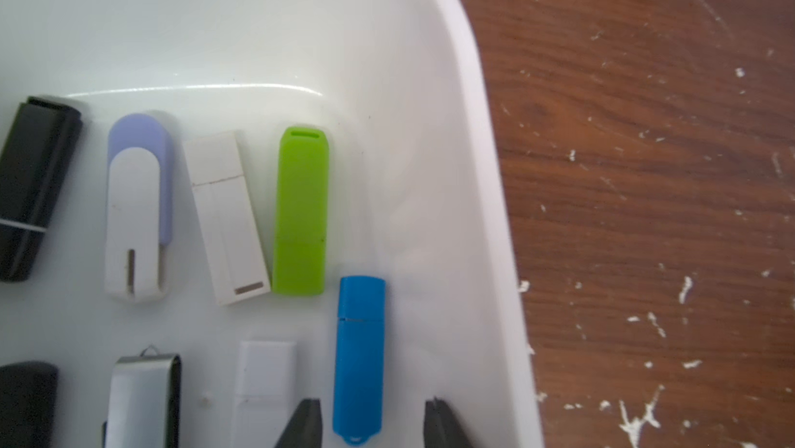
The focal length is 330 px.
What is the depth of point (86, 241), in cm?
11.0
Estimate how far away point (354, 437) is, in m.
0.11
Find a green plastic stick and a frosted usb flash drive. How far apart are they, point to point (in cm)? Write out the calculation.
Green plastic stick: at (298, 272), depth ≈ 11.6 cm
Frosted usb flash drive: at (140, 157), depth ≈ 11.2 cm
Difference in the image plane ≈ 6.6 cm
Depth difference = 11.6 - 11.2 = 0.4 cm
Total distance = √(difference in the image plane² + depth difference²) = √(6.6² + 0.4²) = 6.6 cm
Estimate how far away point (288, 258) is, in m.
0.12
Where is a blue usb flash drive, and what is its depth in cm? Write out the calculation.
Location: (360, 331)
Opposite edges: (336, 359), (383, 361)
Apparent size = √((383 - 336)² + (361 - 359)²) = 47 px
True size ≈ 1.6 cm
Distance from the camera = focal length · true size / apparent size = 330 · 1.6 / 47 = 11.2 cm
